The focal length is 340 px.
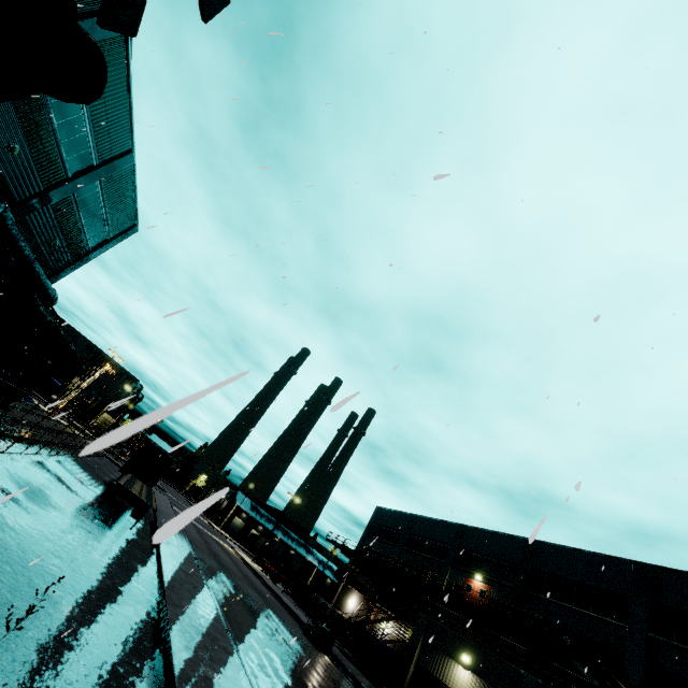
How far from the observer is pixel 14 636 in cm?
543

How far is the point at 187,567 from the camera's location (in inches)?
632

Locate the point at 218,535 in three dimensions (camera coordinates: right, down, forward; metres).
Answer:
(-20.22, 30.98, 55.53)

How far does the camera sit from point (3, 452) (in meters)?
12.5

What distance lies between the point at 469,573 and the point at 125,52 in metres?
44.5

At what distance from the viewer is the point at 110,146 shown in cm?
1966

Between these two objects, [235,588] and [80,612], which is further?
[235,588]

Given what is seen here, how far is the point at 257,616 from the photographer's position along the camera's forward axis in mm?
18516

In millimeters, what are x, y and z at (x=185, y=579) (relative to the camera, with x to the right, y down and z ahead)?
(-6269, 9330, 13602)

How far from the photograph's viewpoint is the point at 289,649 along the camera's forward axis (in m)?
16.6

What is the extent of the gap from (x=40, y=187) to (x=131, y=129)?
5.82 meters

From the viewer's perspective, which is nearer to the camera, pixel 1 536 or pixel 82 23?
pixel 1 536

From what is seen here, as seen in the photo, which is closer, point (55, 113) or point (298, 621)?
point (55, 113)

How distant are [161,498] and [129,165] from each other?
1444 inches

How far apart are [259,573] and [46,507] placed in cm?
3497

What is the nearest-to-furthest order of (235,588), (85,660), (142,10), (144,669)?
1. (142,10)
2. (85,660)
3. (144,669)
4. (235,588)

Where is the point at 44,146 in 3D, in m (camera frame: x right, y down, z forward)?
(-14.31, -9.43, 16.44)

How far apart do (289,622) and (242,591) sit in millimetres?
4776

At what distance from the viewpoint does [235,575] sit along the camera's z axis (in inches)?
1071

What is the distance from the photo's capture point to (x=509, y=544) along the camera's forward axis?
3136cm

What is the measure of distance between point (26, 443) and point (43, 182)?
522 inches

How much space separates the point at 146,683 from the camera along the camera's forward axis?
671cm

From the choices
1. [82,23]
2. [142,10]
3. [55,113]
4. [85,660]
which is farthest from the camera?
[55,113]
